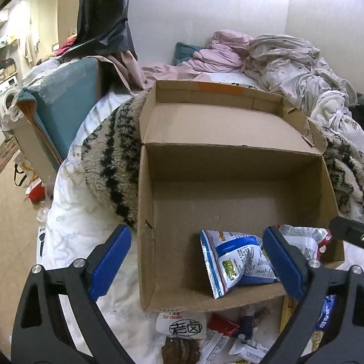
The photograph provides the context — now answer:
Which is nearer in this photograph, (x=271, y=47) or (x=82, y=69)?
(x=82, y=69)

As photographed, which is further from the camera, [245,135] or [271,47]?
[271,47]

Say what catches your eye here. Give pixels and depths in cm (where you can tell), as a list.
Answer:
- open cardboard box (251, 165): 24.6 cm
- floor (7, 201)
- furry striped blanket (106, 168): 25.7 cm

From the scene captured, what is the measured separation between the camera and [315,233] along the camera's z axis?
0.581 ft

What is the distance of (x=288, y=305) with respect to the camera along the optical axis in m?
0.172

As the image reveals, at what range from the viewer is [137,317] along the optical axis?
183 millimetres

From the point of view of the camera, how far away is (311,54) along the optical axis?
2.011ft

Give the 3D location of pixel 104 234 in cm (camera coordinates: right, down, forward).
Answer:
(-13.5, 8.9, 26.6)

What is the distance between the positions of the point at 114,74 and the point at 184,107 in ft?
1.914

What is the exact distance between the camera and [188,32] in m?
1.028

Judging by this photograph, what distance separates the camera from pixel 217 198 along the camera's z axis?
0.283 metres

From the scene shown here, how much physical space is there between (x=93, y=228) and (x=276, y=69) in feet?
3.716

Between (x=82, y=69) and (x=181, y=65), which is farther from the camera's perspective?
(x=181, y=65)

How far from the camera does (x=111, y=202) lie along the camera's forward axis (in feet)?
0.822

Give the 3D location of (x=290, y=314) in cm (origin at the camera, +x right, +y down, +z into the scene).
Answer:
(15.5, 20.0, 16.1)

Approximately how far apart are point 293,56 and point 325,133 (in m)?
0.825

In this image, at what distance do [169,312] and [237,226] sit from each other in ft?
0.584

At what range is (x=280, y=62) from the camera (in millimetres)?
734
